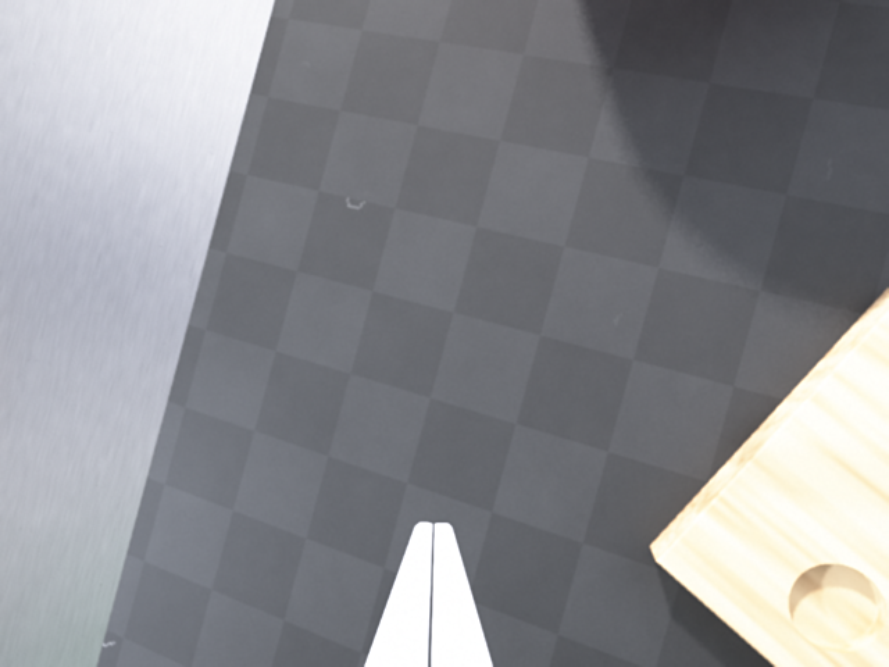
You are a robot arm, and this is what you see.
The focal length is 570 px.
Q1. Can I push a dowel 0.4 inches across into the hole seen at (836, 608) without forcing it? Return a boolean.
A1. true

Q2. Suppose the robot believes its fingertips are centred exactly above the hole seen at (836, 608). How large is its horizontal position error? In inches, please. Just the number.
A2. 3.6

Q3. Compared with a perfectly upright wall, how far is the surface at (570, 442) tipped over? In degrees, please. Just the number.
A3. 90

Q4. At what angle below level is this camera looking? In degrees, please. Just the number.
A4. 77

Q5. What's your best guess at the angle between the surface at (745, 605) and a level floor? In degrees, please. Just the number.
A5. 0

